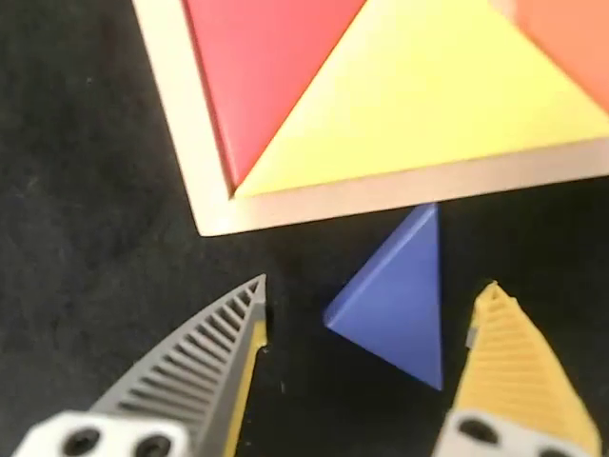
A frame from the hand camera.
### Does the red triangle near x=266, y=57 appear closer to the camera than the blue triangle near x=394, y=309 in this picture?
Yes.

